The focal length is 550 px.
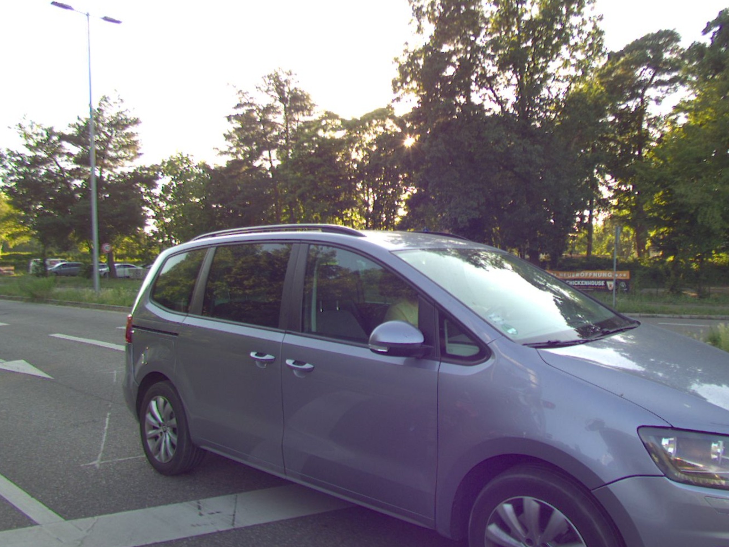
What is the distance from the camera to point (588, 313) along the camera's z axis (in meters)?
3.48

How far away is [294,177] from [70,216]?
62.9 feet

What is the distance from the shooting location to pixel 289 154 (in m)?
52.9

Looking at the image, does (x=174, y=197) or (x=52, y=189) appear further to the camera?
(x=174, y=197)

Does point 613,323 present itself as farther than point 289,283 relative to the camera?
No

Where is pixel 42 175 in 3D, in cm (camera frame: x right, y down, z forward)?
(-2446, -729, 4417)

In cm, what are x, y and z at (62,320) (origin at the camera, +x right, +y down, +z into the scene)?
(-787, 119, 1515)

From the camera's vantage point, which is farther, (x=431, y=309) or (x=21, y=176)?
(x=21, y=176)

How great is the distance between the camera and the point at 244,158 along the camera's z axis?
55.0 meters

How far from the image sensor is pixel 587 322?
305 centimetres

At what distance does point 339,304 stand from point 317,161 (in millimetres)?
47623

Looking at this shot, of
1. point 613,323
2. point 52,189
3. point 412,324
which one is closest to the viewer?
point 613,323

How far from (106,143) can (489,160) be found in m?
35.2

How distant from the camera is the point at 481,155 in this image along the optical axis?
24522mm

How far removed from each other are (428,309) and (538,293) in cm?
96

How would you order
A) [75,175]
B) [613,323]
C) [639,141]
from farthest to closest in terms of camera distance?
[75,175] > [639,141] > [613,323]

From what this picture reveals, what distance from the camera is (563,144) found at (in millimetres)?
25152

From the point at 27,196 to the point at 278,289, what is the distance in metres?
51.7

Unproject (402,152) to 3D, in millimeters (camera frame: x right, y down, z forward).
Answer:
(1862, -5620, 26256)

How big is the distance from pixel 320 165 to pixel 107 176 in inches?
731

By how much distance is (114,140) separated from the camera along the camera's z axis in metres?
48.3

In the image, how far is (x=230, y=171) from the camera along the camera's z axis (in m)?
61.8

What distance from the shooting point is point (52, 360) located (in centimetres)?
910
